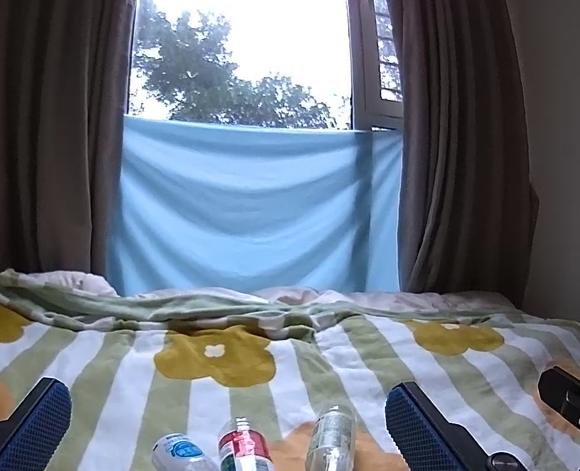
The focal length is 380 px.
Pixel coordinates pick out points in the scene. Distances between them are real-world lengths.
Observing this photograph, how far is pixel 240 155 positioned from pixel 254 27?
55.5 centimetres

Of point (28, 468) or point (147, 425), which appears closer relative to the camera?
point (28, 468)

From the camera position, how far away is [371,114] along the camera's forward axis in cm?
135.0

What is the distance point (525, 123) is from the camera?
3.808 ft

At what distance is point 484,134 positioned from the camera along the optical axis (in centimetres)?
118.6

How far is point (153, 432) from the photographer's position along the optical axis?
450mm

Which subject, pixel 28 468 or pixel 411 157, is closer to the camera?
pixel 28 468

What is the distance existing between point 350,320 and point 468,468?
83.4cm

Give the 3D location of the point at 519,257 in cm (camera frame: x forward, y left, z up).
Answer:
(124.1, -89.2, -4.8)

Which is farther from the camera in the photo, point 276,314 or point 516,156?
point 516,156

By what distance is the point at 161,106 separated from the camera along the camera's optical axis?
4.040ft

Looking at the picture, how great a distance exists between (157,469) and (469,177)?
1235mm

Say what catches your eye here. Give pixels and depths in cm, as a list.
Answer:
- striped flower-print bed blanket (121, 468): 35.9 cm

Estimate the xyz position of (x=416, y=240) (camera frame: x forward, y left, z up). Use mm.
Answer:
(1207, -425, -6)

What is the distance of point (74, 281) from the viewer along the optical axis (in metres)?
0.803

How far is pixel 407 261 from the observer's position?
1.221 m

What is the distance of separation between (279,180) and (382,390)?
809 millimetres

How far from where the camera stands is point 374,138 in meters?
1.354
